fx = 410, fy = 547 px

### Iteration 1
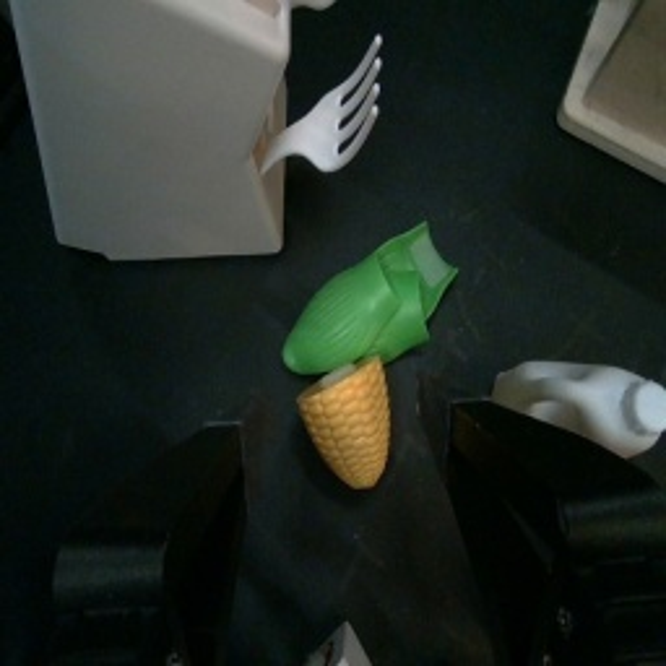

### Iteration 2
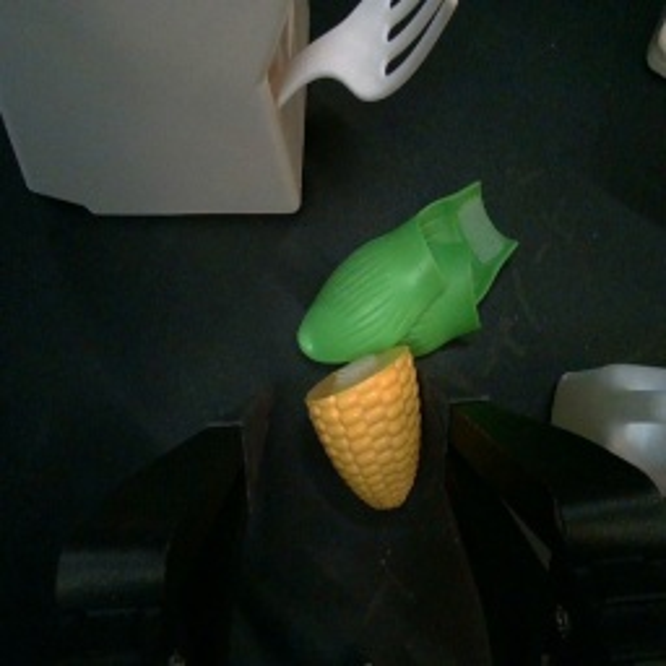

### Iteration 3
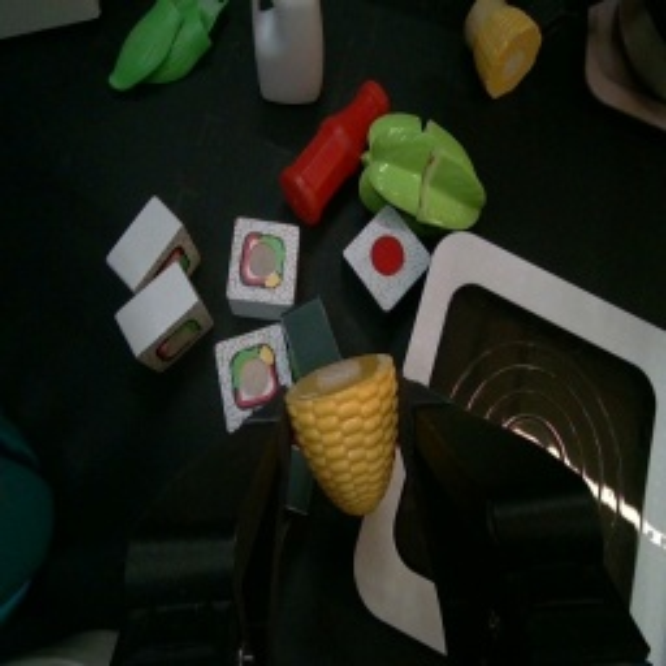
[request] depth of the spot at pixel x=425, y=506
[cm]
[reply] 11.7
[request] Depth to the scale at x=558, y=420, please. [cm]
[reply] 20.8
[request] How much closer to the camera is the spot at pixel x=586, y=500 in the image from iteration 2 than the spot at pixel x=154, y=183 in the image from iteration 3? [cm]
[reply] 18.0
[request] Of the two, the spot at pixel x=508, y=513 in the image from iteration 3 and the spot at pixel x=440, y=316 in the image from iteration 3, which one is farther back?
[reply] spot at pixel x=440, y=316 in the image from iteration 3
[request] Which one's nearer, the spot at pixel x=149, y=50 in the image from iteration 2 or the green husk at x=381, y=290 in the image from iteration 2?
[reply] spot at pixel x=149, y=50 in the image from iteration 2
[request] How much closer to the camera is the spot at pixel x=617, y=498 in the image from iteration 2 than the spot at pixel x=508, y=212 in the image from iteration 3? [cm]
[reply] 18.4
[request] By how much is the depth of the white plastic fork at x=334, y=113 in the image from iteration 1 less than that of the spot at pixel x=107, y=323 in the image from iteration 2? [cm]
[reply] 3.7
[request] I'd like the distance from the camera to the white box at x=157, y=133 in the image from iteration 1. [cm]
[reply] 13.0
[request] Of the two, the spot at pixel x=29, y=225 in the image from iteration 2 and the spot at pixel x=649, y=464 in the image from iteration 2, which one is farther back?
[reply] spot at pixel x=29, y=225 in the image from iteration 2
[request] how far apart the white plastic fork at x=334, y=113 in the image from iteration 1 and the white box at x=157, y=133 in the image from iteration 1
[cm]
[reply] 5.8
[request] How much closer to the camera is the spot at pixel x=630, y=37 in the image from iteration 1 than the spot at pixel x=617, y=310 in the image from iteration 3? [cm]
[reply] 4.9
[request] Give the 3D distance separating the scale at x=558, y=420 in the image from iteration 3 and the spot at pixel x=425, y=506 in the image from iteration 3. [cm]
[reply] 12.9
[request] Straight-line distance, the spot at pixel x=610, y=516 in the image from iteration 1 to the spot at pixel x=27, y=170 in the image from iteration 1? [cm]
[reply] 28.4
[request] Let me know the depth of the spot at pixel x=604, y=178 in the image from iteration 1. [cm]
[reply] 20.1
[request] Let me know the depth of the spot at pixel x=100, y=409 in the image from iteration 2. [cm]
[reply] 16.6
